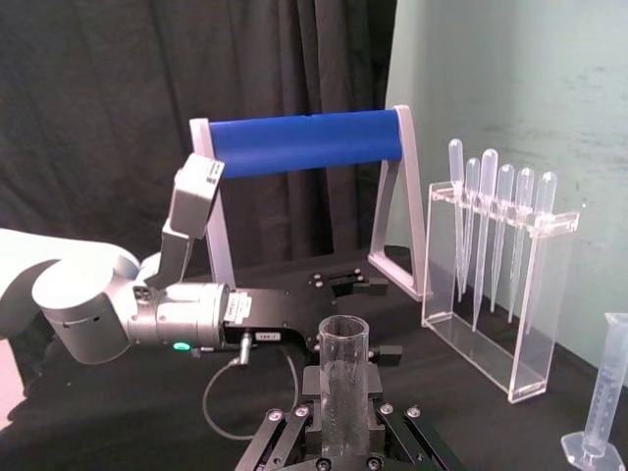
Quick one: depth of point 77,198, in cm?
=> 108.3 cm.
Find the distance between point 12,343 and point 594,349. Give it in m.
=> I get 1.752 m.
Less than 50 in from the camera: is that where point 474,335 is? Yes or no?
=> yes
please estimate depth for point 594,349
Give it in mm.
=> It's 707 mm away.
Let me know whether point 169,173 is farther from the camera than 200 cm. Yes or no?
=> no
